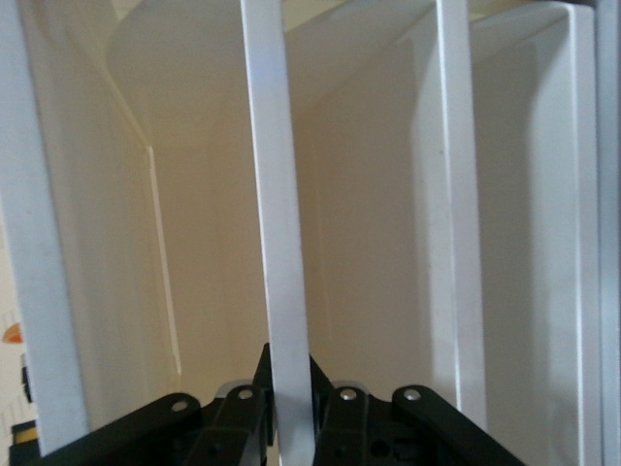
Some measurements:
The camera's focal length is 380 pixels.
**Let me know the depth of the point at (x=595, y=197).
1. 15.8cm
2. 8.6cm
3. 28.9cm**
1

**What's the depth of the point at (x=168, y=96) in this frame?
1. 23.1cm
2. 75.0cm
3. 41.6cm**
1

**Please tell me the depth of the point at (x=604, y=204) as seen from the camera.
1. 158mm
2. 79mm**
1

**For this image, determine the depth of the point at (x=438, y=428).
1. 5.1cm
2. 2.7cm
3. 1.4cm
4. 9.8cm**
4

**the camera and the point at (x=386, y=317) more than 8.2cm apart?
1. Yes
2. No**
1

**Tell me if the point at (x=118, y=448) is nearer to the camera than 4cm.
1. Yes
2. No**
2

